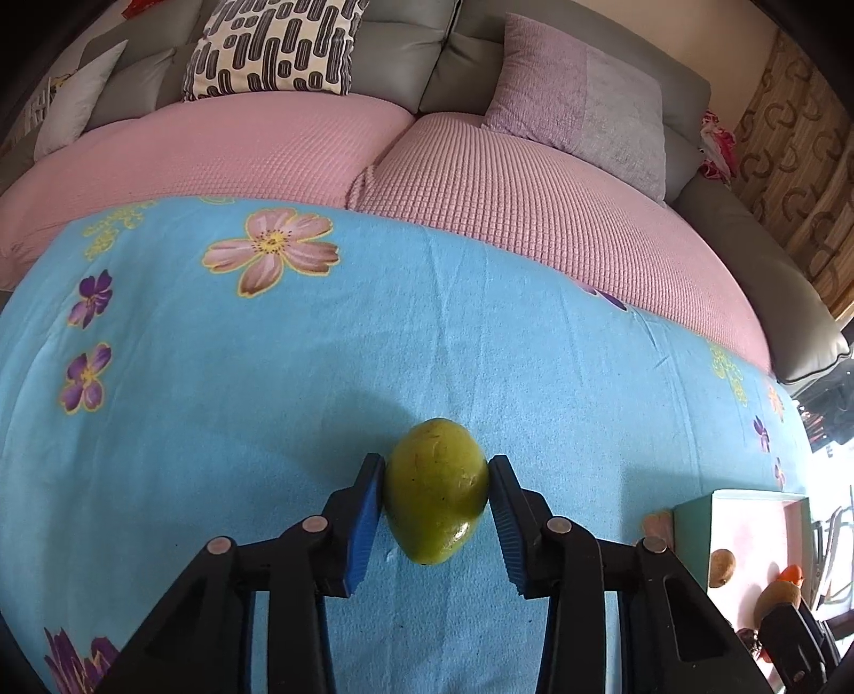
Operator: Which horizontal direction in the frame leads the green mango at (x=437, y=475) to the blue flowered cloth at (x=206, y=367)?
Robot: left
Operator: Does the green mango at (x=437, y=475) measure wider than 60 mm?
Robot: No
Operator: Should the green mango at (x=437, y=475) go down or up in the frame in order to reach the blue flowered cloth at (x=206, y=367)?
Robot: up
